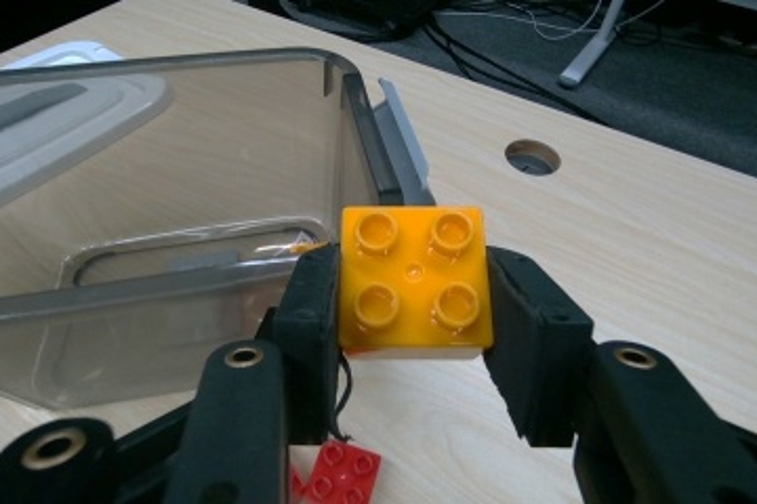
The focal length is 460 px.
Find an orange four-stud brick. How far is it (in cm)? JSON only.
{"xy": [411, 280], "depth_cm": 9.7}
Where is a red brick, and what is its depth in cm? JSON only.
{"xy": [343, 473], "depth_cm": 23.0}
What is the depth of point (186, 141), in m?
0.296
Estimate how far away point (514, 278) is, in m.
0.086
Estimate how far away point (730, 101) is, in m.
1.599
